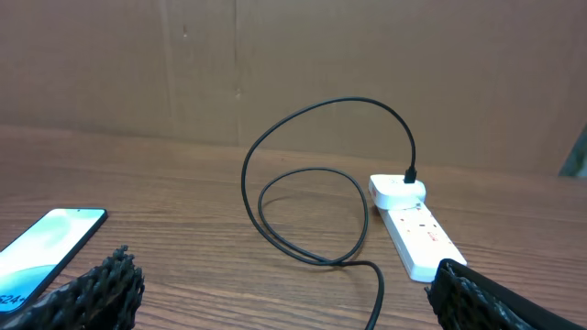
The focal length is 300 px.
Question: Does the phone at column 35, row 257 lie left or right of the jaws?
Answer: left

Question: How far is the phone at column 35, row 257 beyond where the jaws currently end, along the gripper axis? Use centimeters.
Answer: 17.5

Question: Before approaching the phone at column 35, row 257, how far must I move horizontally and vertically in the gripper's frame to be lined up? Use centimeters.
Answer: left by 27.8 and down by 15.4

